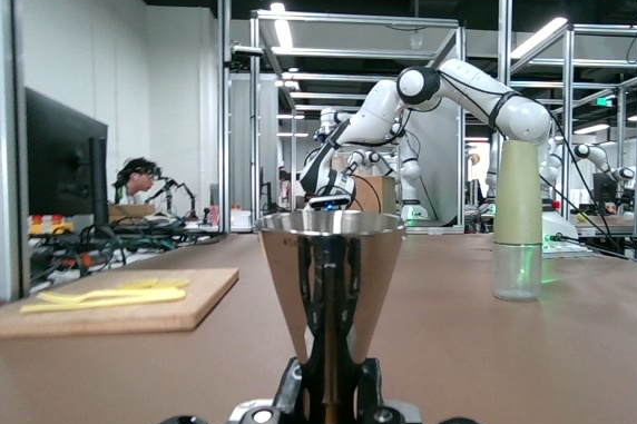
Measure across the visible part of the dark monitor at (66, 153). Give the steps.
Real size ≈ 31.3 cm
Edges: (66, 106), (67, 215)
Apparent size = sqrt((67 - 66)^2 + (215 - 106)^2) = 109 px
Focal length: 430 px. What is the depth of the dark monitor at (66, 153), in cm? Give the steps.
Depth = focal length * real size / apparent size = 430 * 31.3 / 109 = 123.5 cm
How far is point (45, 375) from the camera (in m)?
0.36
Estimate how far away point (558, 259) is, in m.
1.07
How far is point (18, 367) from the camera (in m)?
0.38
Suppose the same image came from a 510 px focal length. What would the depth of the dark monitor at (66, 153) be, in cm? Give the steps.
Depth = focal length * real size / apparent size = 510 * 31.3 / 109 = 146.4 cm
